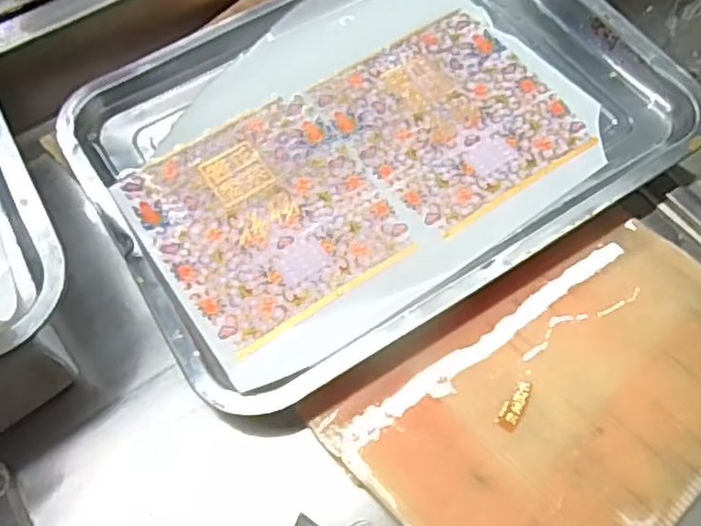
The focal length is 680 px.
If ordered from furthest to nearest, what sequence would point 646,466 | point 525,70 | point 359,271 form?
point 525,70 → point 359,271 → point 646,466

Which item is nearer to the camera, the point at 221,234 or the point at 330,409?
the point at 330,409

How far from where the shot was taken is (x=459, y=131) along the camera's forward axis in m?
0.433

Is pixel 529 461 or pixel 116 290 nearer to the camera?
pixel 529 461

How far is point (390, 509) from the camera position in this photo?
325mm

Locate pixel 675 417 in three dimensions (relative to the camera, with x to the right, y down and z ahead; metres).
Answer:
(0.167, 0.079, 0.334)

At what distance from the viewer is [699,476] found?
1.043 ft

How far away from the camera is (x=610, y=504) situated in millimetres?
312

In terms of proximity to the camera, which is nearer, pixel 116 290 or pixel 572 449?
pixel 572 449

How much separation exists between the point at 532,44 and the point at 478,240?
168mm

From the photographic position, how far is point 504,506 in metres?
0.317

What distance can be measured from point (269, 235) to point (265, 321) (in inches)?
2.26

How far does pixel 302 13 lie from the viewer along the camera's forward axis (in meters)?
0.488

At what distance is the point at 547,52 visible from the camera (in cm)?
46.1

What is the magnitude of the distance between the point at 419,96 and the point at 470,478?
9.83 inches

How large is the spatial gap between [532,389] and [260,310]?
6.03 inches

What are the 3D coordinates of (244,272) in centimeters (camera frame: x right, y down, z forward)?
(-6.0, 0.5, 39.1)

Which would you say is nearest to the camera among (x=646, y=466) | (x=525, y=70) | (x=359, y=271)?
(x=646, y=466)

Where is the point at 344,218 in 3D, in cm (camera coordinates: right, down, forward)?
(-0.3, -2.6, 40.7)

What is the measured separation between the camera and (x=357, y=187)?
0.417 meters

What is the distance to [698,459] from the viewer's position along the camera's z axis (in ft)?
1.058

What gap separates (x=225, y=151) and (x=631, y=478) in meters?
0.302

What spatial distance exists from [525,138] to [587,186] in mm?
53
